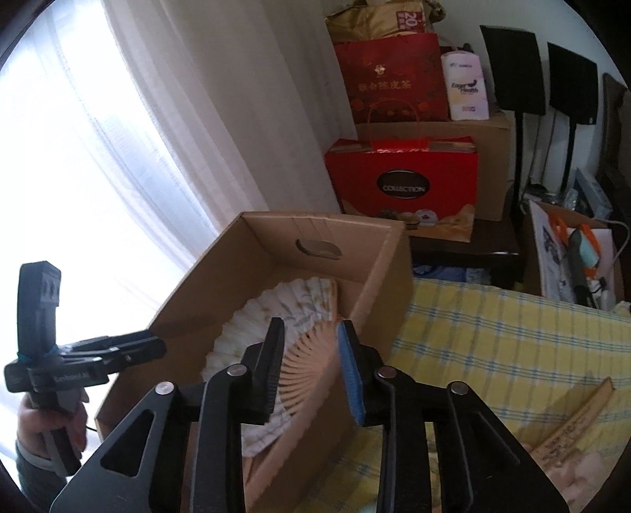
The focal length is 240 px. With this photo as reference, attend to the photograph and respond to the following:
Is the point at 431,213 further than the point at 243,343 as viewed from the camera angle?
Yes

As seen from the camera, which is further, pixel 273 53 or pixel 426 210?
pixel 426 210

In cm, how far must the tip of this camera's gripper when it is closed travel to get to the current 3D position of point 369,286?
6.5

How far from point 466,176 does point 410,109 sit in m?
0.189

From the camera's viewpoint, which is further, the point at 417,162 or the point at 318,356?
the point at 417,162

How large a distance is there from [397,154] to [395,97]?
0.475 feet

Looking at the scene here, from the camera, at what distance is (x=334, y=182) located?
542mm

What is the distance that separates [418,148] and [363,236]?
0.292m

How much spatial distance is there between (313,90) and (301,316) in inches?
16.69

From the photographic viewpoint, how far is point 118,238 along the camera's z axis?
26.6 cm

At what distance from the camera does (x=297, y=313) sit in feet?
1.007

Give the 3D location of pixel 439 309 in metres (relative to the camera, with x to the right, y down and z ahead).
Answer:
(0.152, 0.056, 0.250)

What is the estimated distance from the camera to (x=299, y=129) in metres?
0.343

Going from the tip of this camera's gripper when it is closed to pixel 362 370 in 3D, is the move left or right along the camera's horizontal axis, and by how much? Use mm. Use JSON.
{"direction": "right", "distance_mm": 18}

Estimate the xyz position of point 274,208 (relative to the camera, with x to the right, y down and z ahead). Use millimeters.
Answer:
(-54, -82, 366)

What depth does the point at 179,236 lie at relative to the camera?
0.298 metres

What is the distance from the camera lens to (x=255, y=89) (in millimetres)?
268

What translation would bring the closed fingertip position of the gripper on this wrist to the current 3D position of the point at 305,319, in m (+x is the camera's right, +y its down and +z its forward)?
(-0.006, 0.034, 0.166)

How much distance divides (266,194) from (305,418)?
0.988 feet

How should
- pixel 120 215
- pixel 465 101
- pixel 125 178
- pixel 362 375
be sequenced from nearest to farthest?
pixel 362 375
pixel 125 178
pixel 120 215
pixel 465 101

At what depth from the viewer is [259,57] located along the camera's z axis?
247 mm

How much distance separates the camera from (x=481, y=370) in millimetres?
186

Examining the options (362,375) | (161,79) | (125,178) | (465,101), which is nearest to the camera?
(362,375)

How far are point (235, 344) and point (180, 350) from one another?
0.264ft

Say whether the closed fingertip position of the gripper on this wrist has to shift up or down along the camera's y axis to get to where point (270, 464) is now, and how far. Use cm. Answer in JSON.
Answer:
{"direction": "down", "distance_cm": 8.8}

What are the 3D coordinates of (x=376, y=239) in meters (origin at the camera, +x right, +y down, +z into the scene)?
(0.066, -0.022, 0.231)

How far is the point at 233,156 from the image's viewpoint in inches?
11.29
